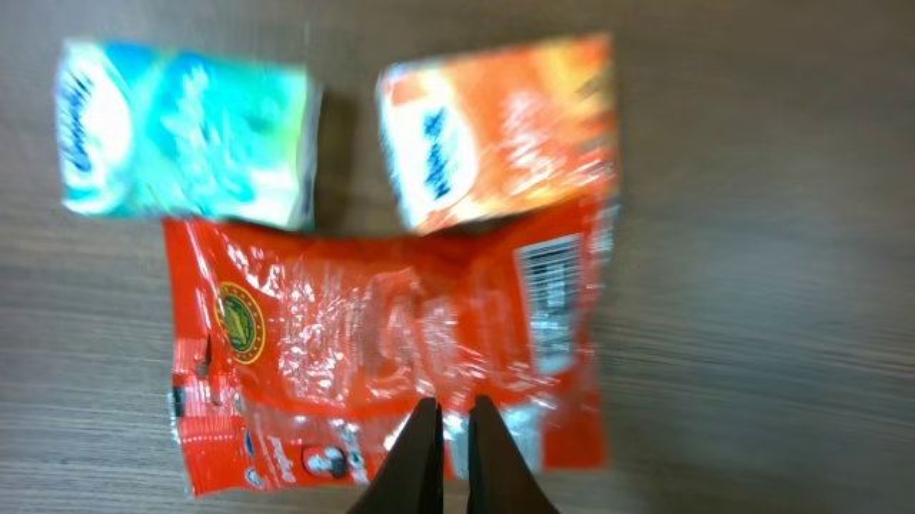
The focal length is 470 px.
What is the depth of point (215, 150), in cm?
14.0
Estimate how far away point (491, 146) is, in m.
0.143
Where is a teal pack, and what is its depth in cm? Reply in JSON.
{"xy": [189, 126], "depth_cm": 13.8}
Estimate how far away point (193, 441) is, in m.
0.169
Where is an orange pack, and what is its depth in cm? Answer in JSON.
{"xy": [501, 114], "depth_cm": 14.0}
